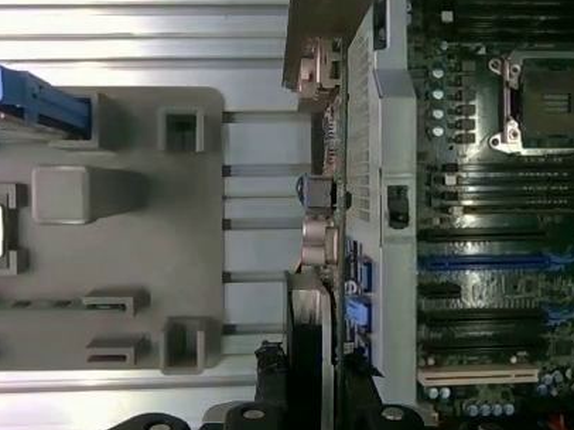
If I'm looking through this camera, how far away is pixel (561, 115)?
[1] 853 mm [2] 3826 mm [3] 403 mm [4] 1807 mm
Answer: 3
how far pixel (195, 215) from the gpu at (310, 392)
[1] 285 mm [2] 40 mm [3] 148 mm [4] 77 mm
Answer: 1
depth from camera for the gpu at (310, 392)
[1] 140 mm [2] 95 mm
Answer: 1
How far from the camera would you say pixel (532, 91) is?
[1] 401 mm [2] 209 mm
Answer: 1
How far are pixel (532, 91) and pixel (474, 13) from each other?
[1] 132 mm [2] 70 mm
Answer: 2
